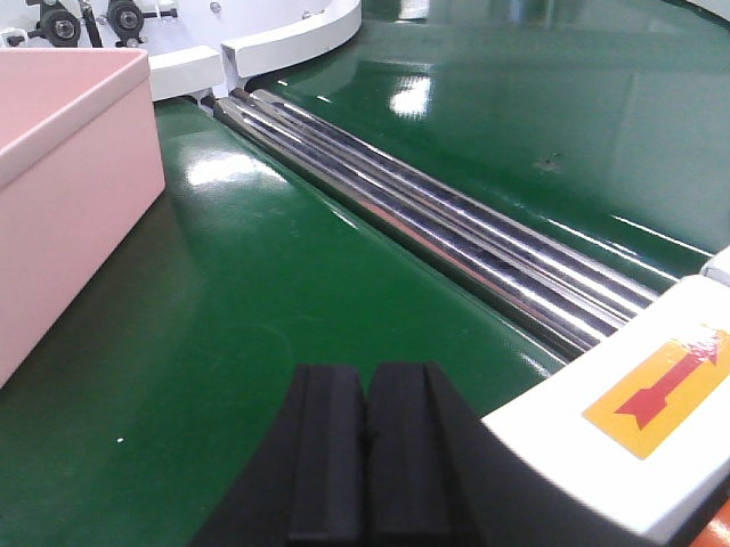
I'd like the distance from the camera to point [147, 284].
14 inches from the camera.
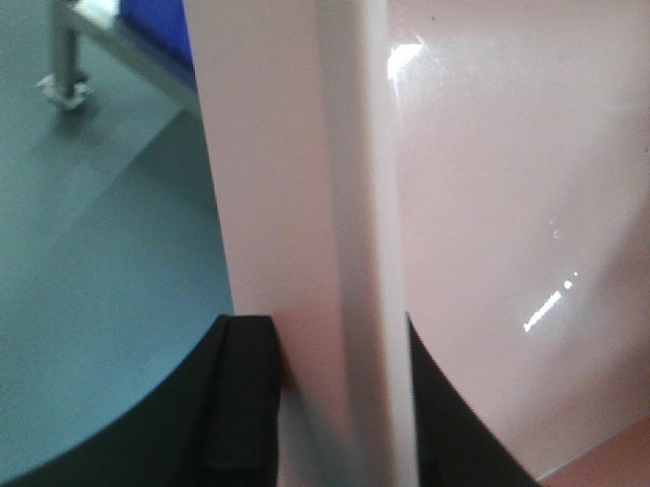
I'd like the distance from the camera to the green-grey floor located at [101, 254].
39 inches from the camera.
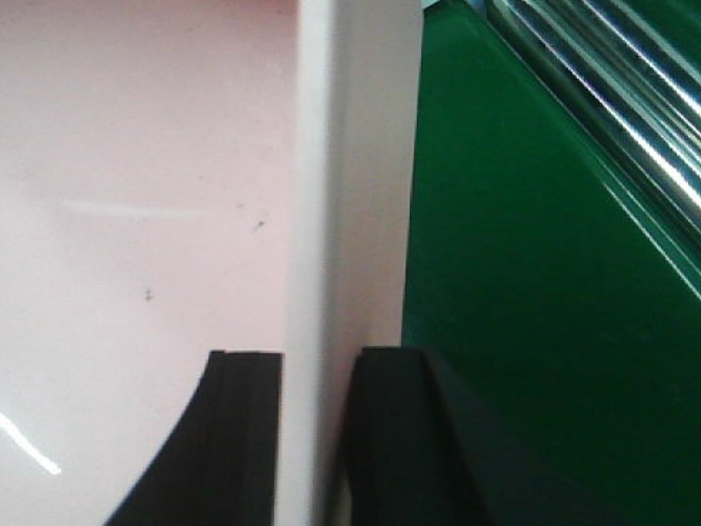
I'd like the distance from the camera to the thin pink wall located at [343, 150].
4 inches from the camera.
